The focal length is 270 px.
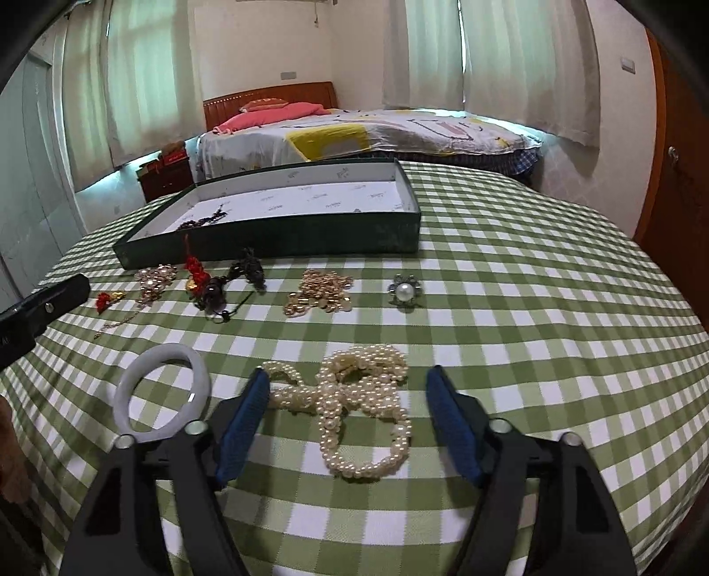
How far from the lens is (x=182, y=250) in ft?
0.727

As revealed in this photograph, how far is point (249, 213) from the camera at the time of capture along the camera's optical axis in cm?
30.6

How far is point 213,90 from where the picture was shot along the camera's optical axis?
5.503 ft

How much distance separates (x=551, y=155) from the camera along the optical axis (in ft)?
3.388

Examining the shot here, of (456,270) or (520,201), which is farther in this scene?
(520,201)

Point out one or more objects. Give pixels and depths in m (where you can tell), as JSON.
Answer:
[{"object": "pearl flower ring", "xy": [404, 291]}, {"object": "white bangle", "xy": [162, 392]}, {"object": "gold brooch", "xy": [319, 292], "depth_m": 0.178}]

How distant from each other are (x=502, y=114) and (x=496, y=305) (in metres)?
1.656

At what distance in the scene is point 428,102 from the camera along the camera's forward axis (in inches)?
56.71

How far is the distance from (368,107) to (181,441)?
278.2cm

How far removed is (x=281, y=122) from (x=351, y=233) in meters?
2.049

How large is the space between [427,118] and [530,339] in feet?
4.126

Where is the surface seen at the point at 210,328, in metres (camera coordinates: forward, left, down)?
(0.163, 0.089, 0.016)

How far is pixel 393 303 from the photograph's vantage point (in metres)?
0.169

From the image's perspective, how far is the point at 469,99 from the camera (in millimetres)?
1231

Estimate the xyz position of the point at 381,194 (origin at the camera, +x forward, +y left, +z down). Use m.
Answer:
(0.317, -0.044, -0.137)

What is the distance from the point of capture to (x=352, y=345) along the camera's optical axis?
146mm

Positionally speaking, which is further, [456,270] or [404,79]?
[404,79]

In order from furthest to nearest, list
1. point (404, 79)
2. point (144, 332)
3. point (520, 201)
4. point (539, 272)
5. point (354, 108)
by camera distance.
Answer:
point (354, 108) > point (404, 79) > point (520, 201) > point (539, 272) > point (144, 332)
